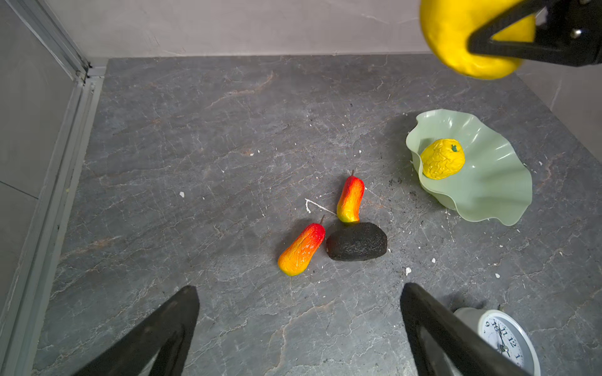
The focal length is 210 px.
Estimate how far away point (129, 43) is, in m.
0.439
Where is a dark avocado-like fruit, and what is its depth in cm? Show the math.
Position in the image: (358, 243)
Edges: (326, 243), (386, 240)
Size in pixels = sqrt((386 - 326)**2 + (243 - 240)**2) = 60 px
Real size ~ 8.7 cm
Depth = focal length * real size / size in pixels = 210 * 8.7 / 60 = 30.4 cm
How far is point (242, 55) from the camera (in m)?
0.515
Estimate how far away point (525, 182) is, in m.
0.371
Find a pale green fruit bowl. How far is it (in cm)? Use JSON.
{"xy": [488, 191], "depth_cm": 40.7}
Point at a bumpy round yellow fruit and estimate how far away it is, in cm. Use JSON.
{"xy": [442, 157], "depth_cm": 38.0}
